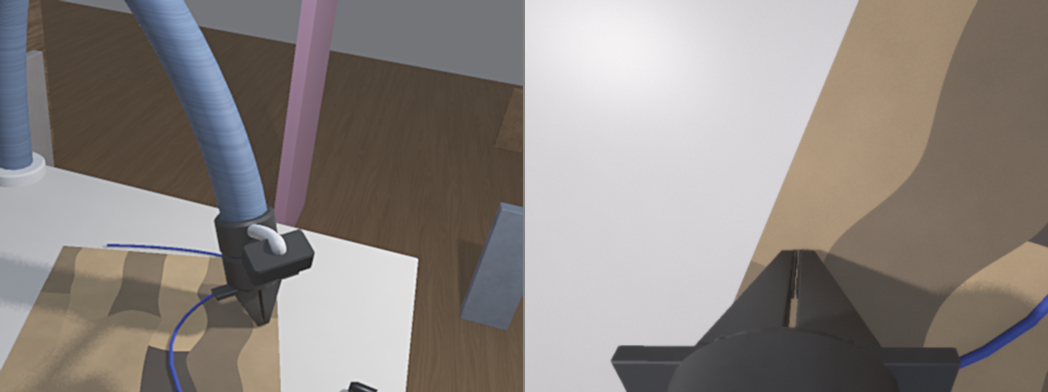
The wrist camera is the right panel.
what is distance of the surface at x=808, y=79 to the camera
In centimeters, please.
approximately 14.5 cm

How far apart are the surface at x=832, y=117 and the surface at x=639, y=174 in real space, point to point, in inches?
approximately 3.7 in

